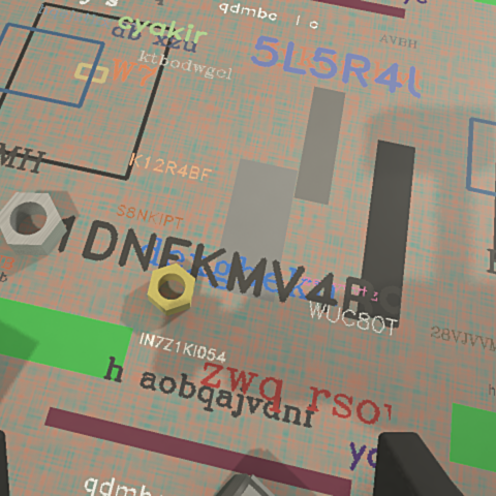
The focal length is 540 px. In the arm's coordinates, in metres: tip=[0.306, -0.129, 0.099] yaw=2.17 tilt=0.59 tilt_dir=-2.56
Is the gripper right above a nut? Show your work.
Nut: pixel (166, 276)
Where the gripper would land: (188, 470)
Gap right in the image ~ -0.011 m
Gap up in the image ~ 0.081 m
Image right, in the arm's axes = (cos(yaw), sin(yaw)) = (cos(2.17), sin(2.17)) = (-0.564, 0.826)
Image up, in the arm's axes = (-sin(yaw), cos(yaw)) = (-0.826, -0.564)
Move = gap right * image right + gap up * image up = -0.011 * (-0.564, 0.826) + 0.081 * (-0.826, -0.564) = (-0.061, -0.055) m
Target = tip + move = (0.306, -0.129) + (-0.061, -0.055) = (0.245, -0.184) m
Distance to move = sqrt((-0.061)**2 + (-0.055)**2) = 0.082 m
Lined up (within 0.02 m)? 0.082 >= 0.02, so no
